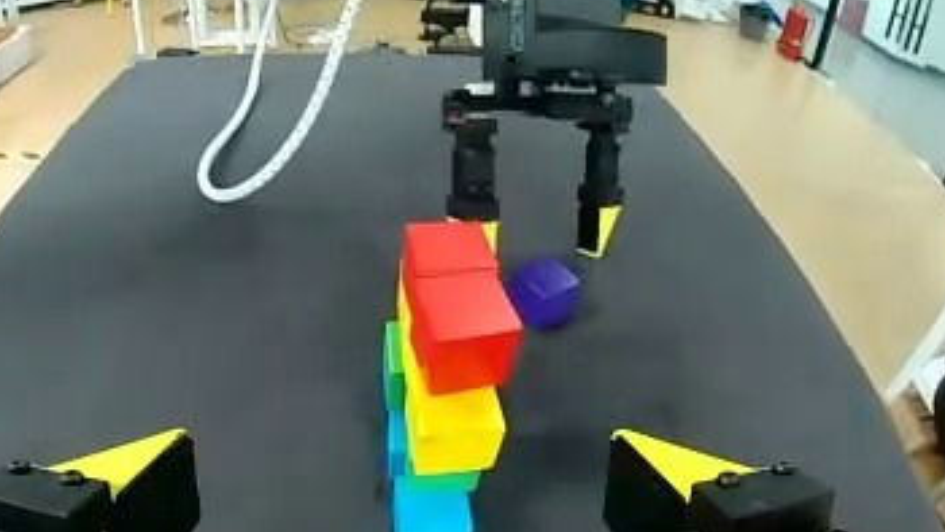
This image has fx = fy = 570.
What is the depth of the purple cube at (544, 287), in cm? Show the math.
Actual size ≈ 4.5 cm
Edges: (531, 260), (563, 325)
Size in the image = √((563 - 531)² + (325 - 260)²) = 72 px
Depth = focal length · actual size / size in the image = 570 · 4.5 / 72 = 35.6 cm
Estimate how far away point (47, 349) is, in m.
0.294
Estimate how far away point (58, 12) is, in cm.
346.6
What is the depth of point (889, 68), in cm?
296.8
